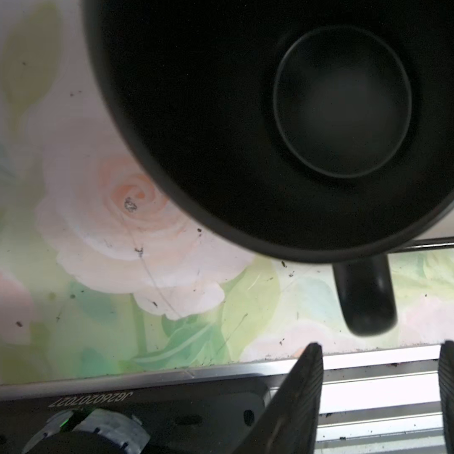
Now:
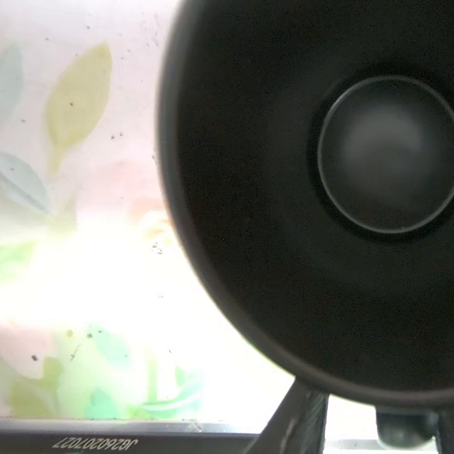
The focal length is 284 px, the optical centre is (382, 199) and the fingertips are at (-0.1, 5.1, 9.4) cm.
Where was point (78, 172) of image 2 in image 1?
[40, 132]
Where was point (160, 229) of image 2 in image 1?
[132, 184]
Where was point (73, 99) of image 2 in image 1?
[26, 58]
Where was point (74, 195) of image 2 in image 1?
[38, 156]
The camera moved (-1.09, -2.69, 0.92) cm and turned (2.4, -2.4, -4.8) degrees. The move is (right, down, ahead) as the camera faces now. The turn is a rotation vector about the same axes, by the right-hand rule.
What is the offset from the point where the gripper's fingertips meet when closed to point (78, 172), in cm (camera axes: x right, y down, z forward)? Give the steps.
In image 1: (40, 132)
Lens distortion: small
Without the rotation = (40, 132) rotated by (-2.4, 2.4, 4.8) degrees = (77, 121)
Parallax in y = 121 − 172 = -51 px
Pixels from centre = 121 − 199 = -78 px
Depth = (focal length × move down − pixels from centre × move ahead) / parallax = (284 × (-2.69) − (-78) × 0.92) / (-51) = (-763.96 − (-71.76)) / (-51) = -692.2 / (-51) = 13.6 cm
Right of the camera = (x − centre x) × depth / focal length = (78 − 382) × 13.6 / 284 = -14.6 cm
Down from the camera = (y − centre y) × depth / focal length = (172 − 199) × 13.6 / 284 = -1.3 cm
Offset = (right, down, depth) − fingertips = (-14.6, -1.3, 13.6) − (-0.1, 5.1, 9.4) = (-14.5, -6.4, 4.2) cm
If I closed now, would that point be between the fingertips? no
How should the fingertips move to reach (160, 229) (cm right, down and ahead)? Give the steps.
In image 1: (132, 184)
Lens distortion: small
Without the rotation = (132, 184) rotated by (-2.4, 2.4, 4.8) degrees = (155, 177)
Parallax in y = 177 − 229 = -52 px
Pixels from centre = 177 − 199 = -22 px
Depth = (focal length × move down − pixels from centre × move ahead) / parallax = (284 × (-2.69) − (-22) × 0.92) / (-52) = (-763.96 − (-20.24)) / (-52) = -743.72 / (-52) = 14.3 cm
Right of the camera = (x − centre x) × depth / focal length = (160 − 382) × 14.3 / 284 = -11.2 cm
Down from the camera = (y − centre y) × depth / focal length = (229 − 199) × 14.3 / 284 = 1.5 cm
Offset = (right, down, depth) − fingertips = (-11.2, 1.5, 14.3) − (-0.1, 5.1, 9.4) = (-11.1, -3.6, 4.9) cm
If I closed now, would that point be between the fingertips? no
